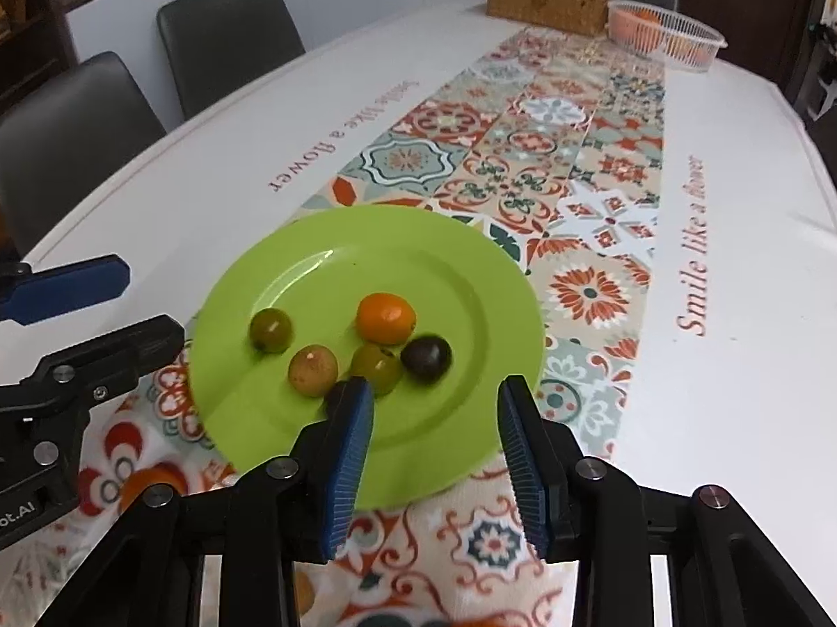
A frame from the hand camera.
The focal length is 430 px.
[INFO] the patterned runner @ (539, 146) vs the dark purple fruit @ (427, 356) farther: patterned runner
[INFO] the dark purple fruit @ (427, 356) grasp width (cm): 2.7
